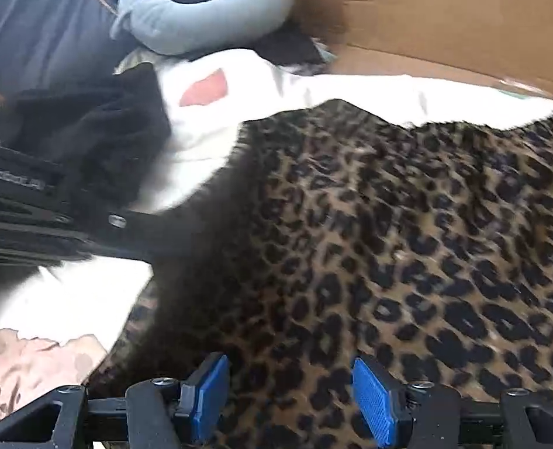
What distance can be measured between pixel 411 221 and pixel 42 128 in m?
0.446

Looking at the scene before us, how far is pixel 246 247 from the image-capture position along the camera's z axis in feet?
1.193

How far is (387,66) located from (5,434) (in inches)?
24.81

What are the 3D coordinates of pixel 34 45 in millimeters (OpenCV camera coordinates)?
(-398, -301, 594)

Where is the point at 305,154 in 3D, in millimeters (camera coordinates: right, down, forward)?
(28, -69, 421)

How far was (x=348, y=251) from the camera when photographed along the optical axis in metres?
0.302

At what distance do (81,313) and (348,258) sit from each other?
27.9 cm

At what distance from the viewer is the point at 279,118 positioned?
0.473 meters

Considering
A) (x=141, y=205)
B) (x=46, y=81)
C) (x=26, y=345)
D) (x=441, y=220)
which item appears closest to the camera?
(x=441, y=220)

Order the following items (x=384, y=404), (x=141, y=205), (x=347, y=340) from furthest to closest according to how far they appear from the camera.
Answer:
(x=141, y=205), (x=347, y=340), (x=384, y=404)

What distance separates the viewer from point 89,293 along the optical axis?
16.63 inches

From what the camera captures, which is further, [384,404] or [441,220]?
[441,220]

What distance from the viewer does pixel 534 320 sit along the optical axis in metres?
0.231

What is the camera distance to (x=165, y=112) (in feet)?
1.844

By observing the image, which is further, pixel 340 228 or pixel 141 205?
pixel 141 205

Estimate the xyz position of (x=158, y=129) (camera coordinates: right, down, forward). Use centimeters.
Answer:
(-14.9, -12.2, 53.1)

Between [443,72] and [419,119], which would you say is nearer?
[419,119]

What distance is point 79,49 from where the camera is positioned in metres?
0.623

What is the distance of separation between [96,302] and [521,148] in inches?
16.41

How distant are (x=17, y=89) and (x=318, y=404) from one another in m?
0.661

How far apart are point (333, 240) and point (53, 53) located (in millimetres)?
588

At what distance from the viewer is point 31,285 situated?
0.469 metres

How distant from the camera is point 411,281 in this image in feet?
0.909
